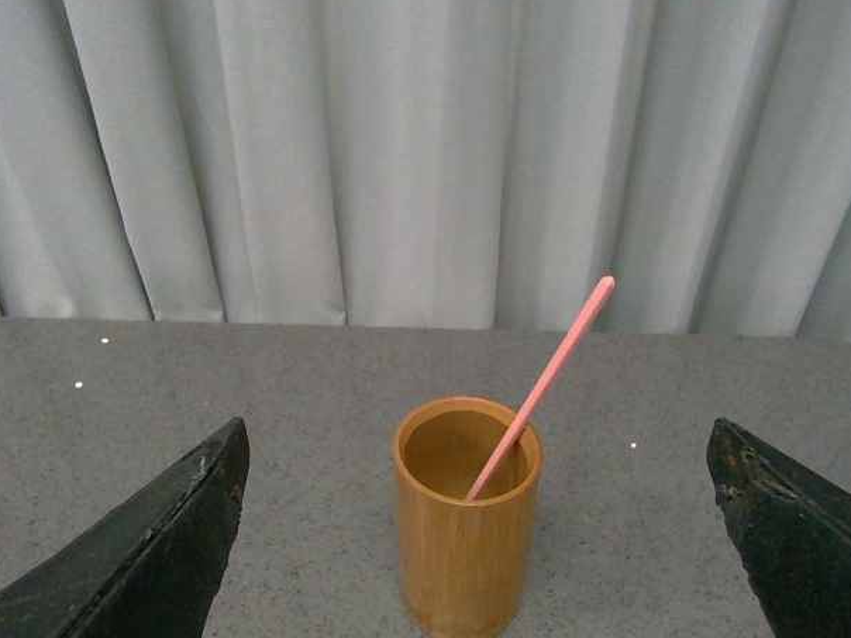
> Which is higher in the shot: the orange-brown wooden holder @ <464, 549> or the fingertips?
The fingertips.
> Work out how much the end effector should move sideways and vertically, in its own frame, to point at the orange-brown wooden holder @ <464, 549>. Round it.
Right by 1 cm, down by 19 cm.
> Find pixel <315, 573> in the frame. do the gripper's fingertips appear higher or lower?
Higher.
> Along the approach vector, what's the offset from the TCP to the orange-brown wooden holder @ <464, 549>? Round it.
11 cm.
